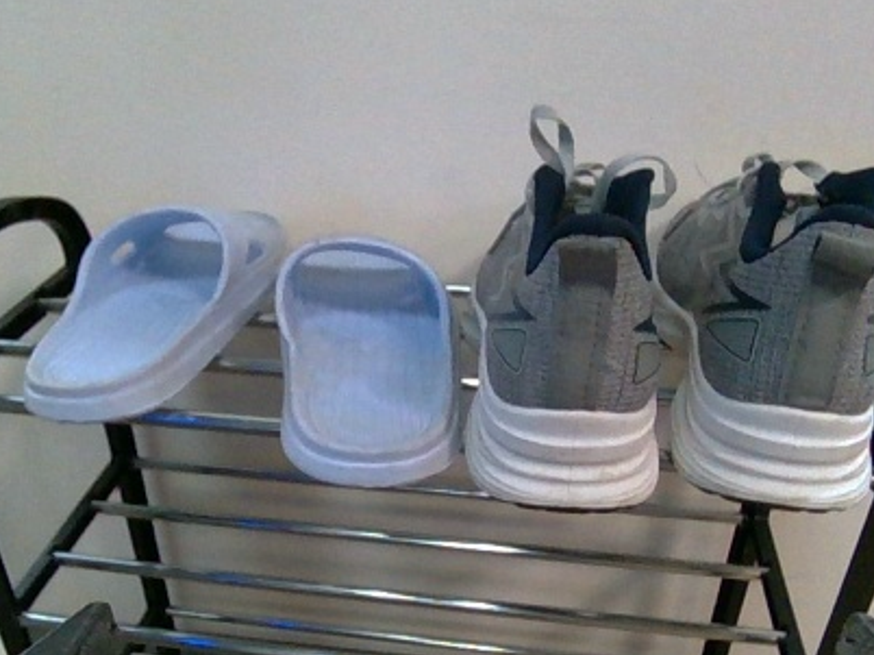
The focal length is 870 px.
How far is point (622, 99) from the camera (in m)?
0.495
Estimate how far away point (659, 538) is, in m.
0.683
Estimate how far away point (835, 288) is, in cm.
30.2
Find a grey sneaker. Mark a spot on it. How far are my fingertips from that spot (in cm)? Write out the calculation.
Where the fingertips would meet: at (475, 636), depth ≈ 10.0 cm
Grey sneaker: at (770, 277), depth ≈ 31.3 cm
Ahead = object depth - fingertip depth = 31.3 - 10.0 = 21.3 cm
Right of the fingertips ≈ 12.4 cm
Down from the fingertips ≈ -8.2 cm
Total distance = √(ahead² + right² + down²) = √(21.3² + 12.4² + (-8.2)²) = 26.0 cm
